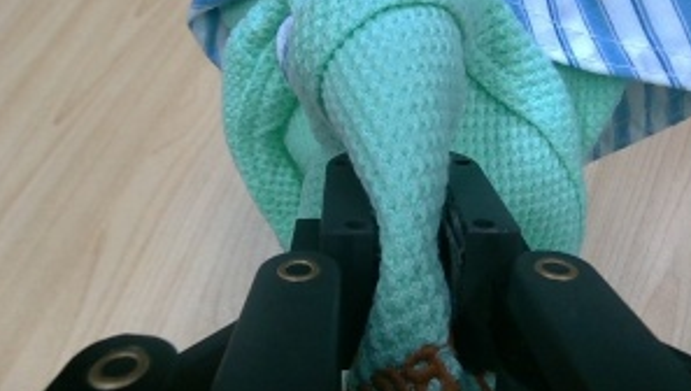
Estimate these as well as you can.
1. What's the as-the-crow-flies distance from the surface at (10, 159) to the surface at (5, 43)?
8.1 cm
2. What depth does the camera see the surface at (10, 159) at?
26.5 cm
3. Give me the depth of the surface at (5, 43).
29.8 cm
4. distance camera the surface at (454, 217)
8.6 cm
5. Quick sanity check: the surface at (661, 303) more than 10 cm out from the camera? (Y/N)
Y
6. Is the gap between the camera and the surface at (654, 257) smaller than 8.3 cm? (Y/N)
N
